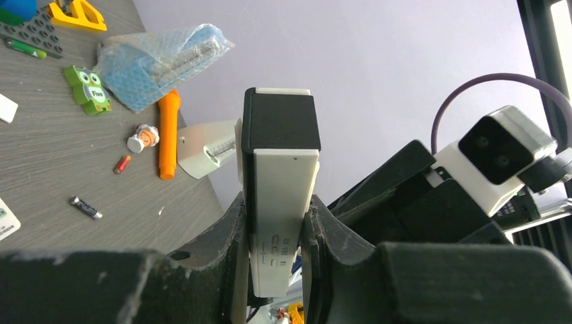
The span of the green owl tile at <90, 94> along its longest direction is 70 mm.
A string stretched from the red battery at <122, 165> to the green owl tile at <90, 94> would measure 114 mm.
